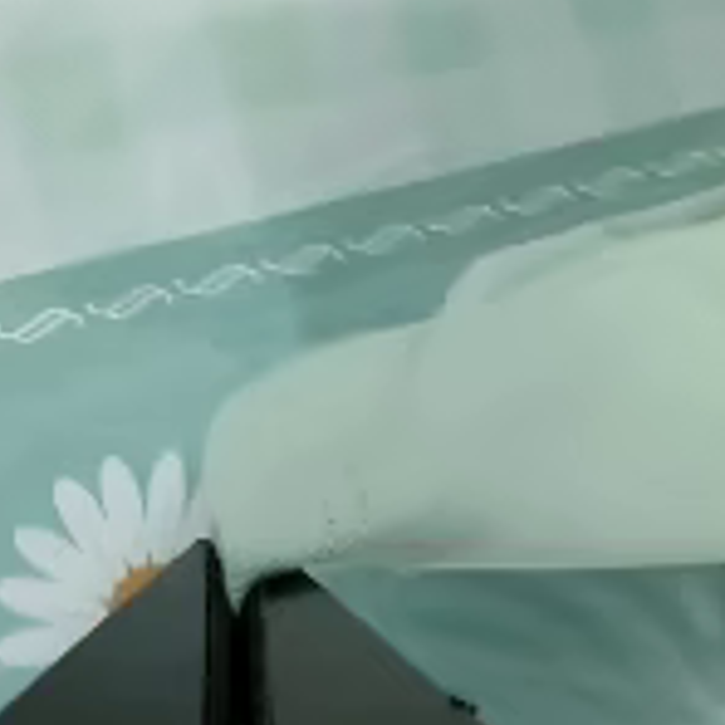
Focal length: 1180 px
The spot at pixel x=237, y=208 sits 44.2 centimetres from the camera.
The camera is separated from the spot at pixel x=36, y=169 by 41.7 centimetres.
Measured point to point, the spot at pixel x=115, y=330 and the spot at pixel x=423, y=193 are 13.4 centimetres apart.
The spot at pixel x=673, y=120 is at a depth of 51.2 centimetres.
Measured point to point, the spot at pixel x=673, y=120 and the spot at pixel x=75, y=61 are 25.0 centimetres apart.
